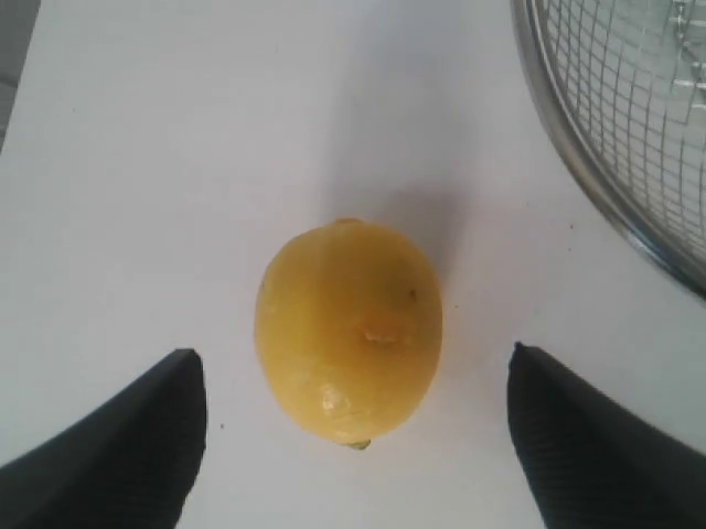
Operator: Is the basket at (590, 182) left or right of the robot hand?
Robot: Easy: right.
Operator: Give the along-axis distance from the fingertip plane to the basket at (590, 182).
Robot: About 2.0 cm.
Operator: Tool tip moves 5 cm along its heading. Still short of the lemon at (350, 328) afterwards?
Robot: Nope.
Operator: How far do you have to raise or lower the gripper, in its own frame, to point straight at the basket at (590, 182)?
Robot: The gripper should go 4.0 cm up.
